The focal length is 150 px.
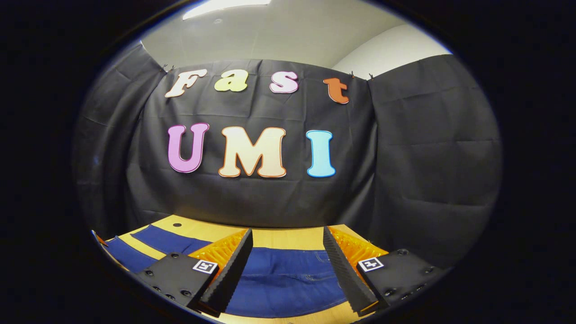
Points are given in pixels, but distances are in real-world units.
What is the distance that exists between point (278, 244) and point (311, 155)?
555 millimetres

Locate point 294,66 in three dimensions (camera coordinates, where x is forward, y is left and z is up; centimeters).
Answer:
(90.2, -4.6, 90.5)

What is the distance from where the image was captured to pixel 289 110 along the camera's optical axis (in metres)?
0.825

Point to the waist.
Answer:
[288,281]

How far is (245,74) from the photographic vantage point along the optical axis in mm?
794

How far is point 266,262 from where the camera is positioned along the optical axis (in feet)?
1.233

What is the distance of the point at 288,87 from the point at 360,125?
1.941 feet

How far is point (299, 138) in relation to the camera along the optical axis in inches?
31.77

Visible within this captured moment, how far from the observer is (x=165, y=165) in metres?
0.615

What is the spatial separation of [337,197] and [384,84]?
1181 millimetres

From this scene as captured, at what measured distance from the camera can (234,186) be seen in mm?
699

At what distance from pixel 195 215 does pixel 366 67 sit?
2250mm

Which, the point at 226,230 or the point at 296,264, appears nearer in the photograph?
the point at 296,264

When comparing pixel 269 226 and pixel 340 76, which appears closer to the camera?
pixel 269 226

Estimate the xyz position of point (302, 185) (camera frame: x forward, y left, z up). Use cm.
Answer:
(76.7, -7.5, -12.3)

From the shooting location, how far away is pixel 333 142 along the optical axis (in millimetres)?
837

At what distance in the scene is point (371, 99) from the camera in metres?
1.004

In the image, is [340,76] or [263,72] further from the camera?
[340,76]
